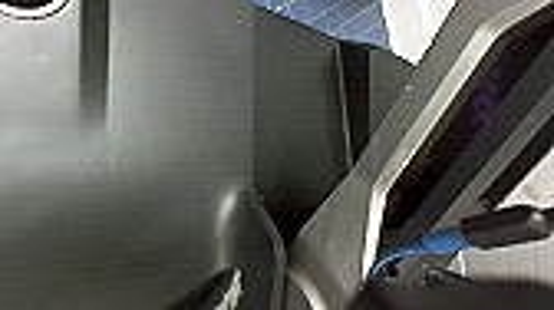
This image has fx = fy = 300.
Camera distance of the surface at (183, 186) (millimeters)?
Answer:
231
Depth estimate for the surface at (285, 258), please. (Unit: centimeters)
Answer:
23.9
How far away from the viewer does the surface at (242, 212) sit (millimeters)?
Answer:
254
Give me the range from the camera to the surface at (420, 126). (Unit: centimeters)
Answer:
19.1
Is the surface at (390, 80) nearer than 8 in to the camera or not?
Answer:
nope
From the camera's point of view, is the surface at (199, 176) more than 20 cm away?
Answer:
yep
